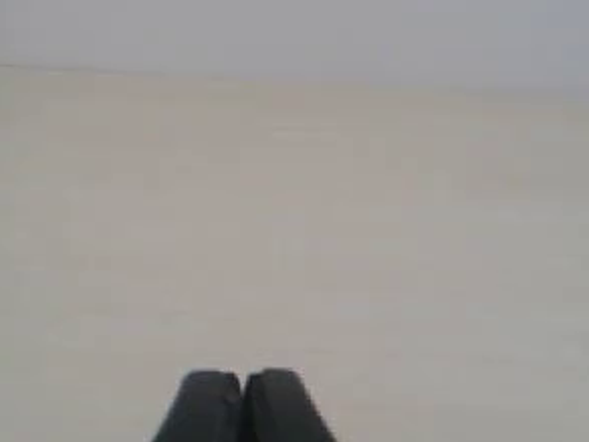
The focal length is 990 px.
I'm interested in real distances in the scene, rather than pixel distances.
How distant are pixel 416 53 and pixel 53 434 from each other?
0.403 metres

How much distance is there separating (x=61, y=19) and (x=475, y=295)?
0.337 metres

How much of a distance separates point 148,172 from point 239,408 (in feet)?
1.515

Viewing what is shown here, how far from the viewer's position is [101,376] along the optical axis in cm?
41.0

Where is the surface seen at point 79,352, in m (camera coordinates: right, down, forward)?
(-0.091, 0.055, 0.420)

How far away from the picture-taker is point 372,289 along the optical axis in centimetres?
48.8

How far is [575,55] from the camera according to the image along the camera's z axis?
693 mm

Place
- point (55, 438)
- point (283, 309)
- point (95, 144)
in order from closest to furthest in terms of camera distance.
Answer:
point (55, 438) < point (283, 309) < point (95, 144)

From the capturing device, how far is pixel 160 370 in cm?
41.7

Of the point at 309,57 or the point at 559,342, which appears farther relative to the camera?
the point at 309,57

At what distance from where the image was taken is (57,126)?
0.593 meters

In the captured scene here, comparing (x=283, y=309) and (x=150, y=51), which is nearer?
(x=283, y=309)

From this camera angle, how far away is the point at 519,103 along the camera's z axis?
0.698 m

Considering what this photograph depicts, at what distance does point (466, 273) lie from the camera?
1.675 ft

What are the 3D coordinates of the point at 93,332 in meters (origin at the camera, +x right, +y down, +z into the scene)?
(-0.088, 0.048, 0.433)

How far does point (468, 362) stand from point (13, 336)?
0.199 m

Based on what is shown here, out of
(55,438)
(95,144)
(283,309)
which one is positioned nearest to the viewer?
(55,438)

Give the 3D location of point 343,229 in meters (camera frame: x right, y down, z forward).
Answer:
(0.026, 0.004, 0.531)

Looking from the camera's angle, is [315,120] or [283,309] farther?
[315,120]

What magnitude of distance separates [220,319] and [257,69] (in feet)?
0.901

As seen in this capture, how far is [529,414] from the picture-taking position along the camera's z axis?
1.396 ft

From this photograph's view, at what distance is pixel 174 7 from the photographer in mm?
651

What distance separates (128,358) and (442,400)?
0.133m
